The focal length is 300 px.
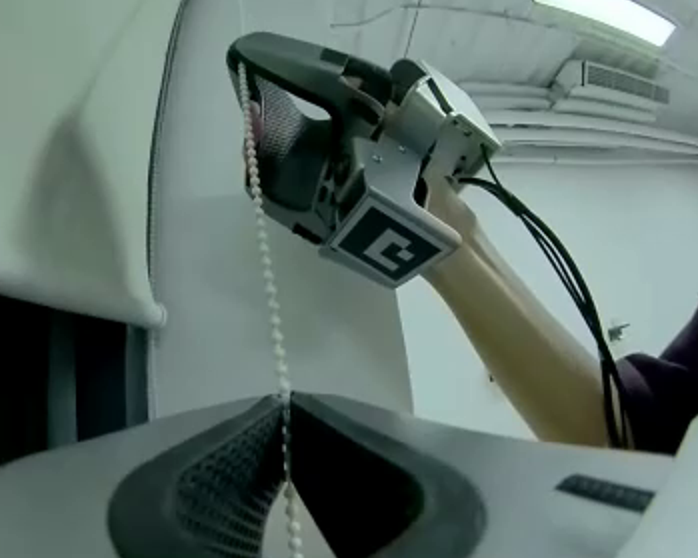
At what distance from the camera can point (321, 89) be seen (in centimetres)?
16.1

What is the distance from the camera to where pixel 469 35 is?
132.3 cm

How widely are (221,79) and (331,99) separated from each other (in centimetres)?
24.4

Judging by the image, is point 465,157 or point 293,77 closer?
point 293,77

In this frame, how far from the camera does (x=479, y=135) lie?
0.634ft

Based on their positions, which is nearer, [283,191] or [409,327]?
[283,191]

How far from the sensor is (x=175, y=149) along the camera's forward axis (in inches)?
10.81

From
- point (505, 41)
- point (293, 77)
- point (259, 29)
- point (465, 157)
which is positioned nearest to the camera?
point (293, 77)

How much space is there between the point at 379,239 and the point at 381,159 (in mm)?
45

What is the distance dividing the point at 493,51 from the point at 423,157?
194.3 centimetres

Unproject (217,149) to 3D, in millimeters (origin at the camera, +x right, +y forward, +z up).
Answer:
(-137, 281, 139)

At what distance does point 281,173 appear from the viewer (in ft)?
0.608

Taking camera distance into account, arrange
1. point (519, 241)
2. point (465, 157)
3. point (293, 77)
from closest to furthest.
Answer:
point (293, 77), point (465, 157), point (519, 241)

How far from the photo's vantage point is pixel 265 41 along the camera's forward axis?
155mm

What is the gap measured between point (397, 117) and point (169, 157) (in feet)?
0.814

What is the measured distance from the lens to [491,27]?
4.194 feet

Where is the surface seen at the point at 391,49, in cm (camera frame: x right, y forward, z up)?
(27.0, 135.9, 120.4)

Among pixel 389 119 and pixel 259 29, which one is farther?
pixel 259 29

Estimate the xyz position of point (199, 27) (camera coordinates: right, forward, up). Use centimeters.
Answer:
(-20.9, 32.3, 37.8)

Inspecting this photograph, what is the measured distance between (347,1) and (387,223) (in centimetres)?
150.9

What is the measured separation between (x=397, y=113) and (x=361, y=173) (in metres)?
0.055

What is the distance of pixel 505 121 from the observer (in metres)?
1.607

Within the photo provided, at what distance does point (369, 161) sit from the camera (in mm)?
156
